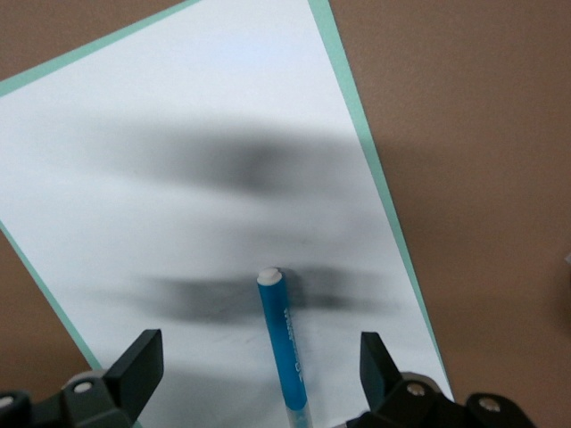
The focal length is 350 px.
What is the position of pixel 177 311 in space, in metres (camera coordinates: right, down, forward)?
(-0.070, 0.062, 0.221)

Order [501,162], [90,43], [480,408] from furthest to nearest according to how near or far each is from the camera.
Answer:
[501,162]
[90,43]
[480,408]

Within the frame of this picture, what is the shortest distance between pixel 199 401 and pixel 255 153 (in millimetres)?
176

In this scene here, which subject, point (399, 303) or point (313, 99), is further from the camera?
point (399, 303)

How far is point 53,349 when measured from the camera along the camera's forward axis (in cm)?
22.7

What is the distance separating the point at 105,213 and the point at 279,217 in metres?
0.103

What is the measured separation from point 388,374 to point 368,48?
16.2cm

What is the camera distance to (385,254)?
0.216 m

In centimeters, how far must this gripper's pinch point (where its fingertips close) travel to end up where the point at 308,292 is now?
6.3

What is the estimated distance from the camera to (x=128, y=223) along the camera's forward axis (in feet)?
0.673

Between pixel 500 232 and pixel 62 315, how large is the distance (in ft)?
0.936

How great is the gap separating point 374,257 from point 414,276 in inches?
1.21

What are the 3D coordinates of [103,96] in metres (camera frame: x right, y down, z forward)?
(-0.100, -0.065, 0.187)

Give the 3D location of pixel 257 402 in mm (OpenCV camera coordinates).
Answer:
(-21, 131, 241)

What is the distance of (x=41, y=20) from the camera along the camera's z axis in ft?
0.584

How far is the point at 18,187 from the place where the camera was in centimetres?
19.8

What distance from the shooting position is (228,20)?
18.0cm

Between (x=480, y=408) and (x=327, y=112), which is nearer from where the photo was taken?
(x=480, y=408)

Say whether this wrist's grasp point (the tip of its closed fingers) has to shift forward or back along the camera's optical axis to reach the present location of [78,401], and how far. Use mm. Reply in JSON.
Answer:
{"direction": "back", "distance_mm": 64}

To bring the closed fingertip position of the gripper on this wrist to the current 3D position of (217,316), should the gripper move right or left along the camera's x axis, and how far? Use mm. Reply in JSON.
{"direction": "left", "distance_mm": 35}

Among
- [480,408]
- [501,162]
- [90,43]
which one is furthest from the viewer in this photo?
[501,162]

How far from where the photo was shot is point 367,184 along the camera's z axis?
20.4 cm

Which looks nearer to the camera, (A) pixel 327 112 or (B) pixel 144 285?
(A) pixel 327 112

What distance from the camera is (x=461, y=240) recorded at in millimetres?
218

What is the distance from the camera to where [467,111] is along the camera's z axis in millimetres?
198

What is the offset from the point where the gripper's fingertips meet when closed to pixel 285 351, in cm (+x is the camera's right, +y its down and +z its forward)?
(0.9, 2.6, 5.2)

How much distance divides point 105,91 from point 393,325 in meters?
0.225
